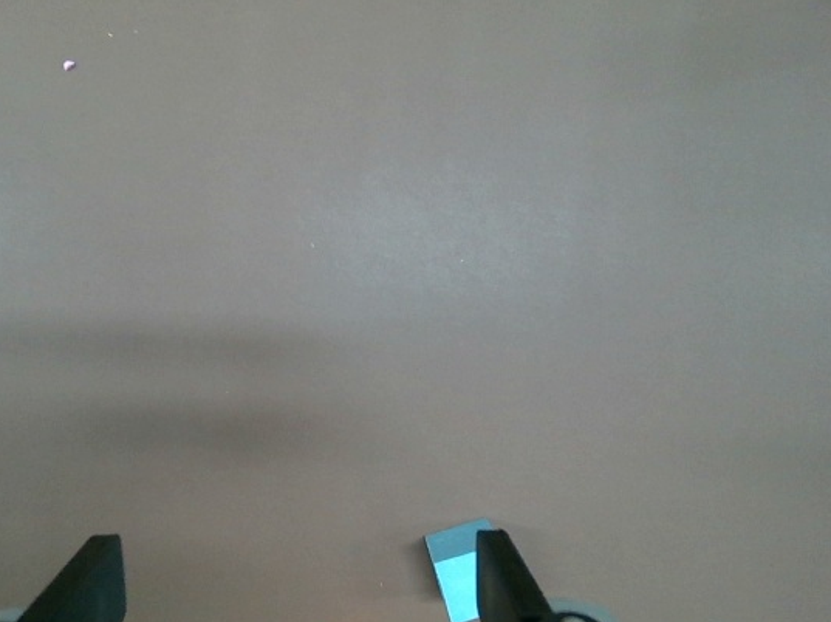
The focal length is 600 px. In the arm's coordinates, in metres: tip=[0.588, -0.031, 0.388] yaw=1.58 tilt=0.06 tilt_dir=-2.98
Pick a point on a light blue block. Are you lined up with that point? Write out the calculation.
Light blue block: pixel (455, 573)
Spot straight below the gripper: (329, 360)
Offset right in the picture ≈ 0.105 m
Offset up in the picture ≈ -0.178 m
Picture right, in the arm's axes = (cos(yaw), sin(yaw)) = (cos(1.58), sin(1.58)) = (-0.009, 1.000)
Picture up, in the arm's axes = (-sin(yaw), cos(yaw)) = (-1.000, -0.009)
Move = offset right · picture right + offset up · picture up = 0.105 · (-0.009, 1.000) + (-0.178) · (-1.000, -0.009) = (0.177, 0.107) m
New position = tip + move = (0.588, -0.031) + (0.177, 0.107) = (0.765, 0.076) m
Length of the move = √(0.177² + 0.107²) = 0.207 m
Lined up (within 0.02 m)? 0.207 ≥ 0.02, so no
